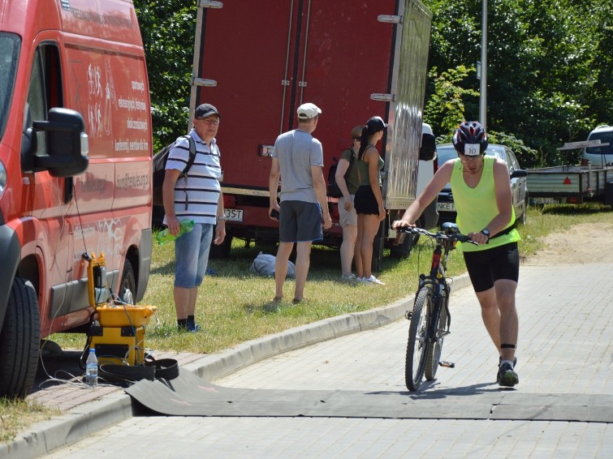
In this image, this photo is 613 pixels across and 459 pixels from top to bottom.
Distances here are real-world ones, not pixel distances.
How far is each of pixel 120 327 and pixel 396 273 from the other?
16799 millimetres

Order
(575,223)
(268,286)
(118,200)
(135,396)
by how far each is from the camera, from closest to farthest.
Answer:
(135,396), (118,200), (268,286), (575,223)

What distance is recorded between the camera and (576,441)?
12.4 m

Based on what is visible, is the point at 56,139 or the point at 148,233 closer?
the point at 56,139

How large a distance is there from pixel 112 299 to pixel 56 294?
171 centimetres

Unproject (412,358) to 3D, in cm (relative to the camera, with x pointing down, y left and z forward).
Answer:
(85, -70, 1552)

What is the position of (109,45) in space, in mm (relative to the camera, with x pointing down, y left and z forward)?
(-1325, 1415, 17031)

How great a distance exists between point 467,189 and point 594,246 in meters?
27.5

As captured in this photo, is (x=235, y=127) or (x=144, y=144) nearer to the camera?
(x=144, y=144)

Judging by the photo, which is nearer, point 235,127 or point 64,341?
point 64,341

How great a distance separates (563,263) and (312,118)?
17.1 meters

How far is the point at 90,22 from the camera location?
16218mm

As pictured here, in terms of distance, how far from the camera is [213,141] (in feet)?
65.0

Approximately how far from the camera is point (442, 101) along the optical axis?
5931 centimetres

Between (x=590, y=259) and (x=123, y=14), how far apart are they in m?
23.3

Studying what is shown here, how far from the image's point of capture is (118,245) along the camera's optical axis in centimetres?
1726

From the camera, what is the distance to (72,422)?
12538 millimetres

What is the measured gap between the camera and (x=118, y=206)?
17218 millimetres

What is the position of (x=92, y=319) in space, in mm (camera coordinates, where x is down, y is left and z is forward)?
(587, 1391, 15406)

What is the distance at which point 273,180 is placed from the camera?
2412cm

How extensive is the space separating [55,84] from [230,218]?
16007 mm

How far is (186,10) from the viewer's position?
2354 inches

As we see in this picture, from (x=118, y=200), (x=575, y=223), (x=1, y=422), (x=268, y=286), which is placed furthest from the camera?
(x=575, y=223)
